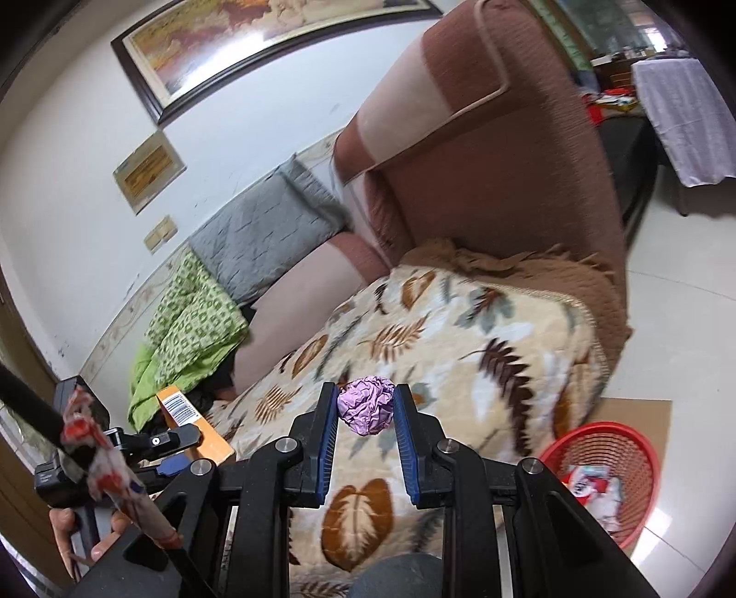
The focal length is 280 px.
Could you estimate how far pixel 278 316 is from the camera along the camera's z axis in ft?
3.04

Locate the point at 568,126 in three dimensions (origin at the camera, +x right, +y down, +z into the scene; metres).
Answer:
(0.324, -0.302, 0.276)

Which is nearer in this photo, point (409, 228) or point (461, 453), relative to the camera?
point (461, 453)

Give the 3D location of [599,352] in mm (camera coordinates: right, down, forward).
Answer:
(389, 57, 342)

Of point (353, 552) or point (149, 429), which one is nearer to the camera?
point (353, 552)

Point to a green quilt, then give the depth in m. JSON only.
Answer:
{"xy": [193, 322], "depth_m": 0.873}

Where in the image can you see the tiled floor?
(681, 276)

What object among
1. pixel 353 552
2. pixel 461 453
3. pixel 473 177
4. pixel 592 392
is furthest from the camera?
pixel 473 177

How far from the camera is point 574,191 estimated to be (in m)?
0.34

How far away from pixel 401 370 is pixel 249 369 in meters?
0.62

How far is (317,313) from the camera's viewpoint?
37.05 inches

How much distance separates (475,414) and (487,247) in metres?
0.45

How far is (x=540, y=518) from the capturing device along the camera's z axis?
48 millimetres

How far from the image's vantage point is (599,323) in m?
0.34

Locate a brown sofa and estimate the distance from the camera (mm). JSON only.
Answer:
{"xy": [483, 161], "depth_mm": 471}

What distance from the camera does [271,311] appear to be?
936 mm

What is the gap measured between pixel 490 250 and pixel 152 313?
131.1cm

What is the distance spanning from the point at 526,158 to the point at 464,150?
15.8 cm

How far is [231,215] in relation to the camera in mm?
911

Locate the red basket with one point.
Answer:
[607, 474]

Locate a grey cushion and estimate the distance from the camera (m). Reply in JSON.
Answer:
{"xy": [262, 235], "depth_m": 0.959}

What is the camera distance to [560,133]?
29.0 cm

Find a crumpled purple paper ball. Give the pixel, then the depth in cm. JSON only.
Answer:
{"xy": [366, 411], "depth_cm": 12.0}
